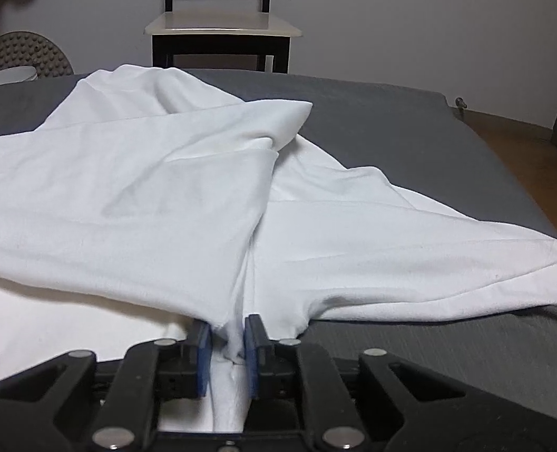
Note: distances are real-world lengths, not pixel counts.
- For the log: distance between the spot at (249, 134) and the spot at (541, 55)? Reply in plain English.
- The vector from the spot at (249, 134) to the spot at (541, 55) has a length of 2.01 m.
- How much further from the lens than the spot at (249, 134) is the spot at (182, 3)? Reply in plain English.
- Along the optical axis, the spot at (182, 3) is offset behind the spot at (249, 134) by 0.99 m.
- The spot at (310, 20) is how far from the camera? Reply in plain English.
- The depth of the spot at (310, 20) is 1.35 m.
- How far away does the spot at (541, 55) sit from the point where this was shot? Reply in plain English.
- The spot at (541, 55) has a depth from the camera of 1.49 m.
- I need to know which is nearer the camera, the spot at (26, 302) or the spot at (98, 34). Reply in plain English.
- In the depth comparison of the spot at (26, 302) and the spot at (98, 34), the closer one is the spot at (26, 302).
- Estimate the camera's range to the spot at (526, 292). Reply in plain English.
- The spot at (526, 292) is at a depth of 0.19 m.
